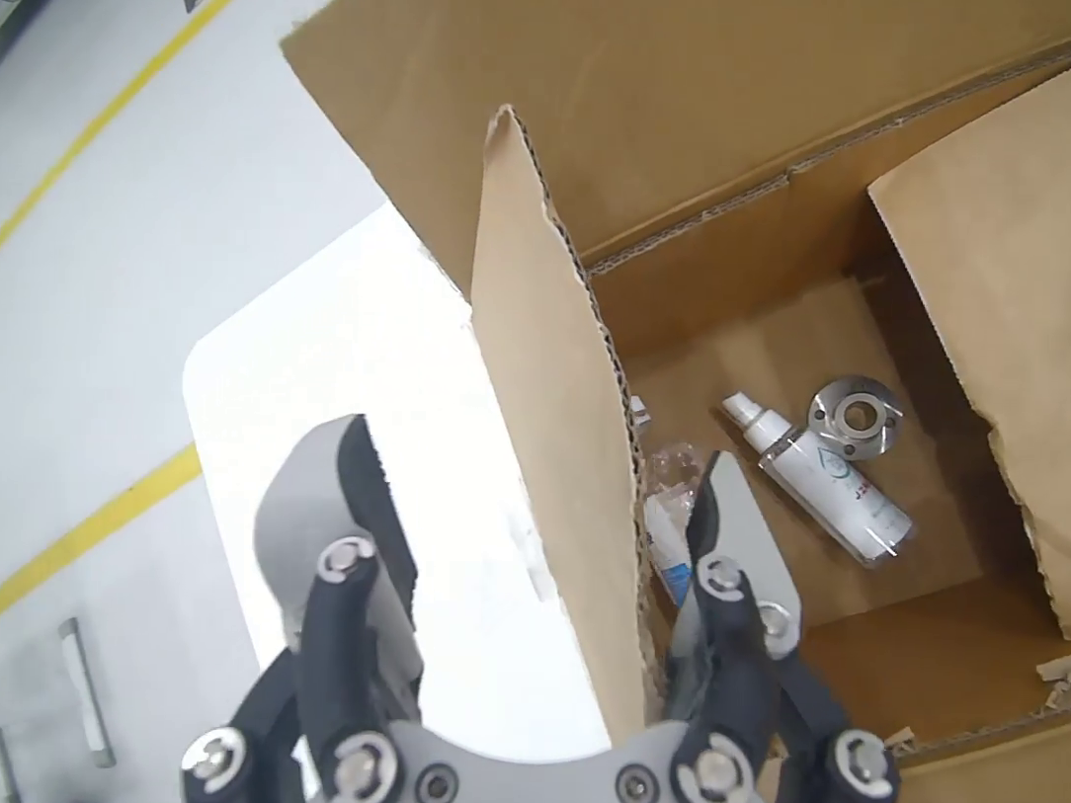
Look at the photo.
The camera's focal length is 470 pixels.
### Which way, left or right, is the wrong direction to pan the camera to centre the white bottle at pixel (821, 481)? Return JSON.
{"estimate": "left"}

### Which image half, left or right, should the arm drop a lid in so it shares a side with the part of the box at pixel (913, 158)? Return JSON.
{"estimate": "right"}

